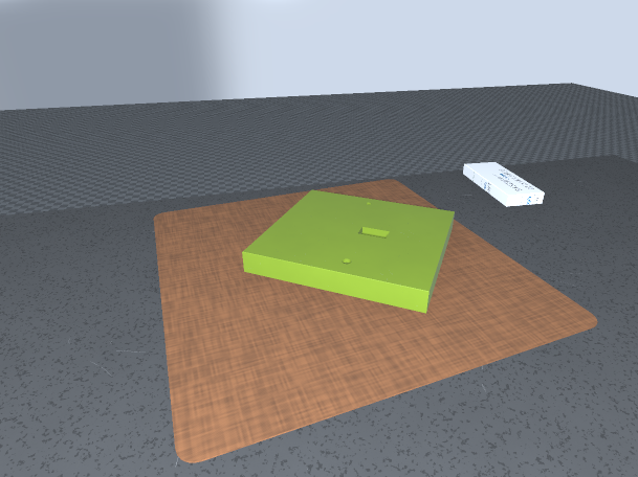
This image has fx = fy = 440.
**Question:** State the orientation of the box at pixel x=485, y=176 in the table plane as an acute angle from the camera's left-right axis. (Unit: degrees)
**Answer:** 80 deg

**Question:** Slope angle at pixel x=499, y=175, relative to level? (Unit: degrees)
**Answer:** 0 deg

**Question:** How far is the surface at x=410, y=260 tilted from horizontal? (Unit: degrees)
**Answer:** 0 deg

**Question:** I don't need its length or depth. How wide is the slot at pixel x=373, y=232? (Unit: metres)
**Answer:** 0.017 m

